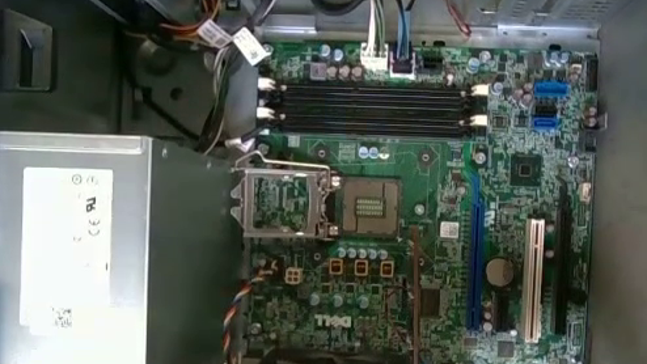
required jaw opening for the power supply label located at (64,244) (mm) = 43
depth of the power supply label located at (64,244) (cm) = 23.8
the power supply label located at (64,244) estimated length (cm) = 7.3
